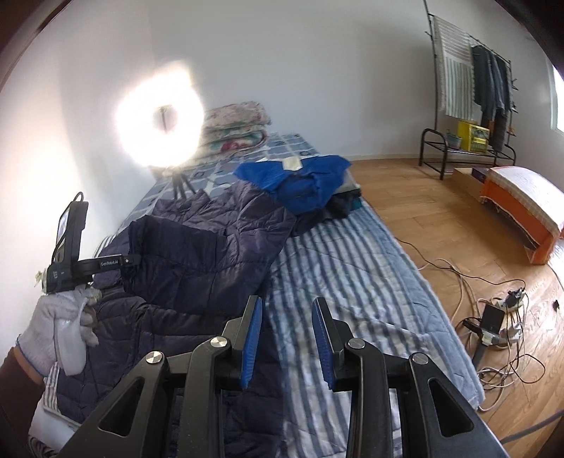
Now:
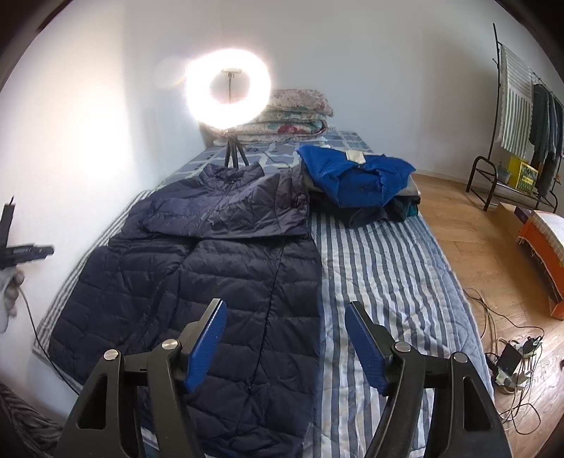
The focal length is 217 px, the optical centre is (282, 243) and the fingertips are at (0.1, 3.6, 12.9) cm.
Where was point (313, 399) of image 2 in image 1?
[282, 400]
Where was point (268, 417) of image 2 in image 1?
[248, 422]
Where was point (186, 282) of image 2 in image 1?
[156, 319]
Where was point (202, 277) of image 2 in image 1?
[169, 312]
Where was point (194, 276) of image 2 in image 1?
[162, 312]
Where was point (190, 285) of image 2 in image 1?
[159, 322]
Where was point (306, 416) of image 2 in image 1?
[278, 416]
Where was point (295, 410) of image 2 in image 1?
[267, 412]
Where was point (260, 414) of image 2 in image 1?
[240, 420]
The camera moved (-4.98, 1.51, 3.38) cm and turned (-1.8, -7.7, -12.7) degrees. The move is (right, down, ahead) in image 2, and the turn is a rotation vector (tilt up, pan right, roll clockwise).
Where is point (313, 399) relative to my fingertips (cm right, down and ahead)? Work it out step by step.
Match in image 1: (282, 400)
Lens distortion: too large to triangulate
Depth ~ 20.6 cm
Right of the camera ~ 3.6 cm
Down from the camera ~ 18.5 cm
Offset = (right, down, depth) - fingertips = (3.6, 18.5, 20.6) - (0.1, 3.6, 12.9) = (3.5, 14.9, 7.7) cm
Between the fingers? no
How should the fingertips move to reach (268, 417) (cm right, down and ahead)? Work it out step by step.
Match in image 1: (248, 422)
Lens distortion: too large to triangulate
Depth ~ 18.6 cm
Right of the camera ~ -1.6 cm
Down from the camera ~ 19.7 cm
Offset = (right, down, depth) - fingertips = (-1.6, 19.7, 18.6) - (0.1, 3.6, 12.9) = (-1.7, 16.1, 5.7) cm
Between the fingers? no
